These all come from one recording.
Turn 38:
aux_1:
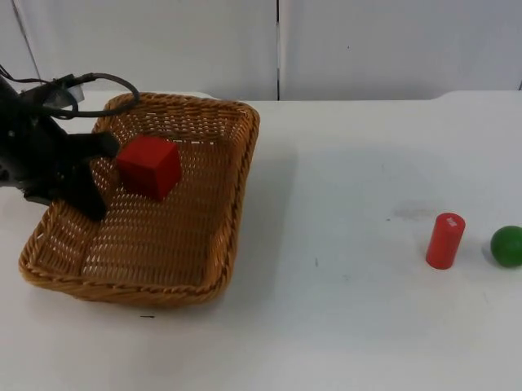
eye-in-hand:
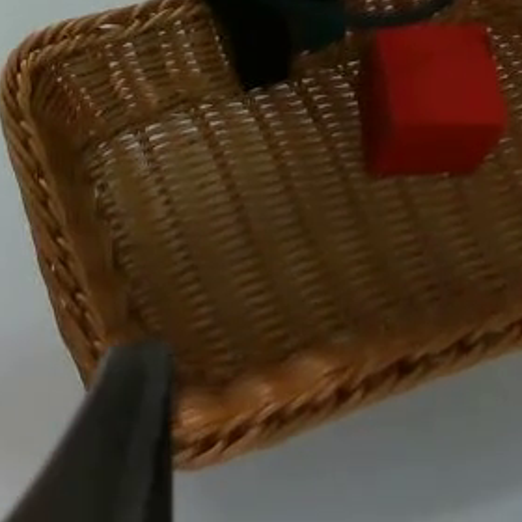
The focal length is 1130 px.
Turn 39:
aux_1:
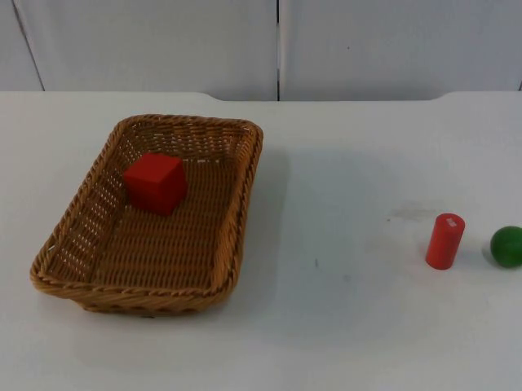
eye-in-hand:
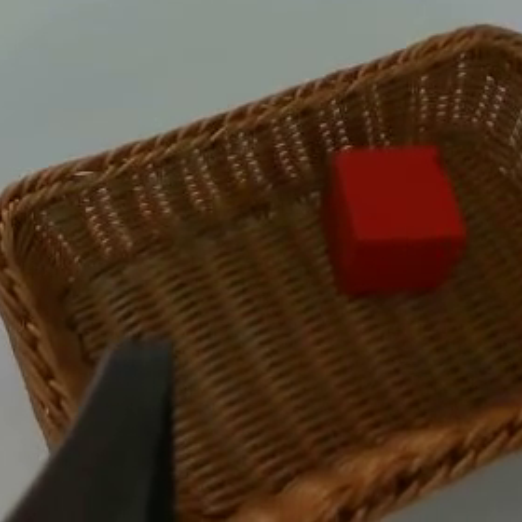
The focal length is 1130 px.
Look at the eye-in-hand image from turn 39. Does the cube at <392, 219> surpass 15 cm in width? No.
